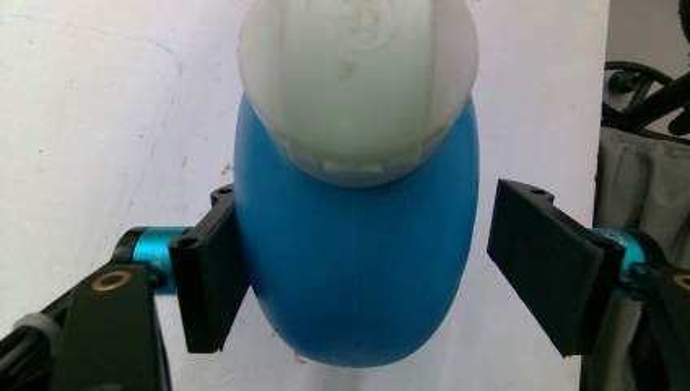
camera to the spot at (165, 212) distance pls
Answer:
23.7 cm
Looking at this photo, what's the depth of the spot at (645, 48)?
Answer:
96.0 cm
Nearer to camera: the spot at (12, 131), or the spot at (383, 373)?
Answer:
The spot at (383, 373)
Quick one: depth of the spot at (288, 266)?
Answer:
7.2 cm
